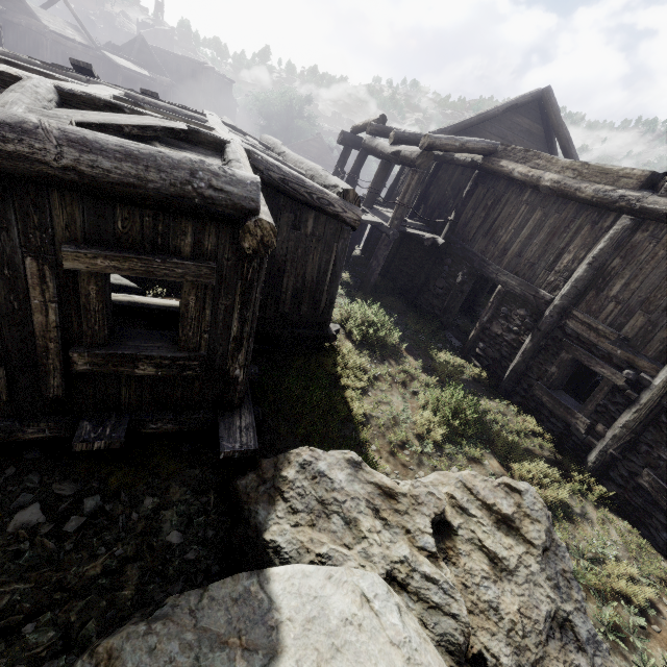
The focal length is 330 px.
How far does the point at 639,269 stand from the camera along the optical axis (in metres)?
6.52

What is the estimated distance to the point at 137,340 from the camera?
390cm

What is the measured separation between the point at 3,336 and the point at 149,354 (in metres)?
1.27

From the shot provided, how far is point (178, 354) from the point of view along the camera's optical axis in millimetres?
3928

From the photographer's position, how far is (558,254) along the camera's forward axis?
7980 millimetres

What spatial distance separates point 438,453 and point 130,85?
48453 millimetres

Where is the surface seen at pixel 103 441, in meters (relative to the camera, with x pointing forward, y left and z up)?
(3.76, 2.59, -1.21)

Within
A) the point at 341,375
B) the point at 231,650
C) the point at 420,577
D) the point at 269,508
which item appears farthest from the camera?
the point at 341,375

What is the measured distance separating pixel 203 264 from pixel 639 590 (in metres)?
7.58

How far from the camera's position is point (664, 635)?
4480mm

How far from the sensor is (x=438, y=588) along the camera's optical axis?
3078mm

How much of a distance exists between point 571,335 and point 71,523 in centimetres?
918

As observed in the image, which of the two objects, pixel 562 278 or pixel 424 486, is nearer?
pixel 424 486

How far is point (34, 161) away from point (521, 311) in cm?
935

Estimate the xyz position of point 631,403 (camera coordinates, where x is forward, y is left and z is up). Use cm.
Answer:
(634, -565, -134)

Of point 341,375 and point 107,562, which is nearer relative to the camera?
point 107,562

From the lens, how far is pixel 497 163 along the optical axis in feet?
32.0

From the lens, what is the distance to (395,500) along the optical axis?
3639 millimetres

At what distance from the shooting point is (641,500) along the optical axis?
238 inches

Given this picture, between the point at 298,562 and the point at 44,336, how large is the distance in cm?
337

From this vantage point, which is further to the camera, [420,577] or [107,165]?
[420,577]

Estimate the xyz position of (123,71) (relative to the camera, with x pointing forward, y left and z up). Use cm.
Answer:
(3278, 2064, 2576)

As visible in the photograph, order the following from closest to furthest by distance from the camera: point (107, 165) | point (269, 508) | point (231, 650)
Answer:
point (231, 650), point (107, 165), point (269, 508)
